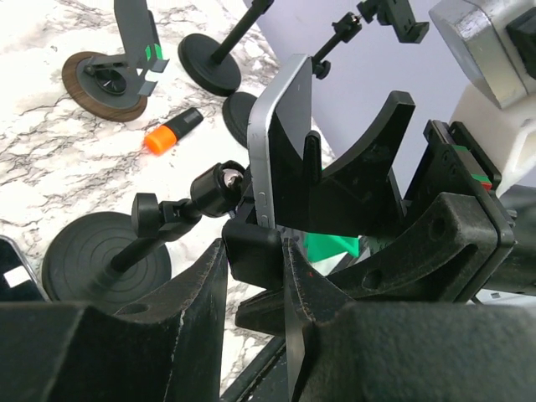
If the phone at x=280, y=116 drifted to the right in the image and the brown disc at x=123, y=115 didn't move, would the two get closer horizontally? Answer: no
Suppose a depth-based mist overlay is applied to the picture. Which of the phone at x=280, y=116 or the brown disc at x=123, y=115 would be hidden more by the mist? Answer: the brown disc
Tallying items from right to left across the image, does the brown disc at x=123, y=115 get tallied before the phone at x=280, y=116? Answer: no
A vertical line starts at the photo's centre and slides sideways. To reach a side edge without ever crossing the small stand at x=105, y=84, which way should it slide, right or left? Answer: right
